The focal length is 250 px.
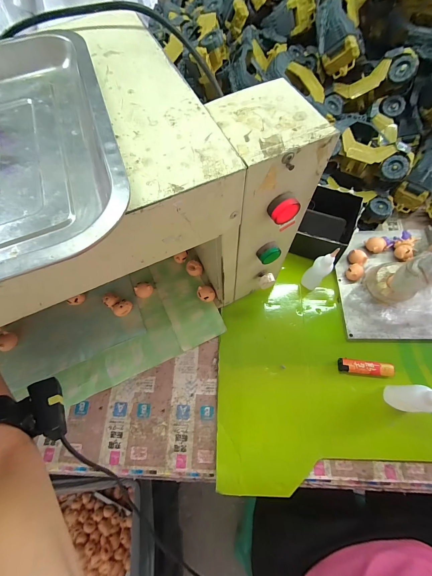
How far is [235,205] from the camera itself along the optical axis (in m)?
0.22

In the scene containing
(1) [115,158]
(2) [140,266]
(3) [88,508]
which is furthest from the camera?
(3) [88,508]

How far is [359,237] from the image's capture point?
472 millimetres

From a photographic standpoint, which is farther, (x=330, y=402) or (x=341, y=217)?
(x=341, y=217)

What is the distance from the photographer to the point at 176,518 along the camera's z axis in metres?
0.84

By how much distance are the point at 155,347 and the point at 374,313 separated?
1.190 ft

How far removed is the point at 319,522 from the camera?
43.2 centimetres

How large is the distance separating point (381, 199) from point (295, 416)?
0.40 m

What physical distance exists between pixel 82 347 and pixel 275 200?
0.36m

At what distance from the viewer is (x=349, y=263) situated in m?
0.46

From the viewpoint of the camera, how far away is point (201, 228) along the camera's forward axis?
8.78 inches

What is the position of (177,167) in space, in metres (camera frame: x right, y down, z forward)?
(-0.029, -0.090, 0.188)

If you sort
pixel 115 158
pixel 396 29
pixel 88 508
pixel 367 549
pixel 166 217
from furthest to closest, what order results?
pixel 88 508 > pixel 396 29 > pixel 367 549 > pixel 166 217 > pixel 115 158

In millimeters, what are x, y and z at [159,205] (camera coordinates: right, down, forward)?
(-40, -59, 180)

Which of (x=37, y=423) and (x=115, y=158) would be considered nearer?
(x=115, y=158)

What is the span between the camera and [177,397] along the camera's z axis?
1.274ft

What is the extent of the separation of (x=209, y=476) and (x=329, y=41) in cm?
70.1

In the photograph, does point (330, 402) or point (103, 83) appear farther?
point (330, 402)

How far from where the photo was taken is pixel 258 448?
0.36 metres

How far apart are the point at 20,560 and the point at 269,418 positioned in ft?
0.96

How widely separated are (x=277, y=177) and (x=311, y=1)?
19.14 inches

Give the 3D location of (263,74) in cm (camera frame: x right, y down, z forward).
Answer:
(8.4, -37.7, 44.8)

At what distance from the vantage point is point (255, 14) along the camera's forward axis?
0.50 metres
